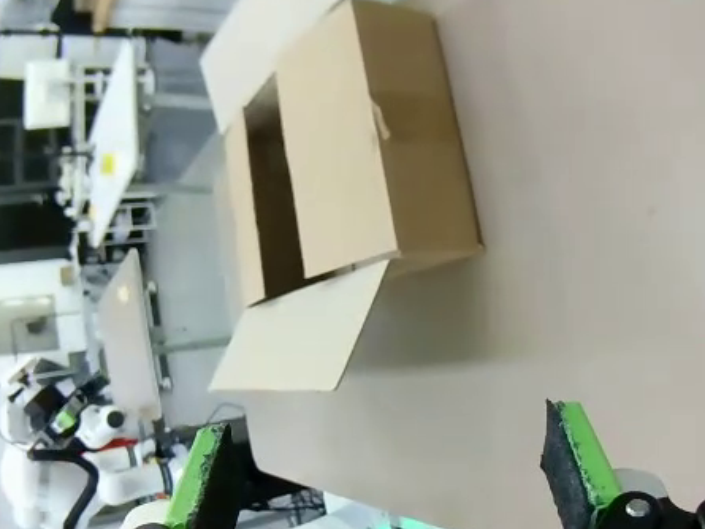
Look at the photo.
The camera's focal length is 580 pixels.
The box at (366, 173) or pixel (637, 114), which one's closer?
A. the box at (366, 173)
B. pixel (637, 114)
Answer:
B
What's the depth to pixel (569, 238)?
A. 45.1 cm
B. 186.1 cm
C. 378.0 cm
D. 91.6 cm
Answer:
A
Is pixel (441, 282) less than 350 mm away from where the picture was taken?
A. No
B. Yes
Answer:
A
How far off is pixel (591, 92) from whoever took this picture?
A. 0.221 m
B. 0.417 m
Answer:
B
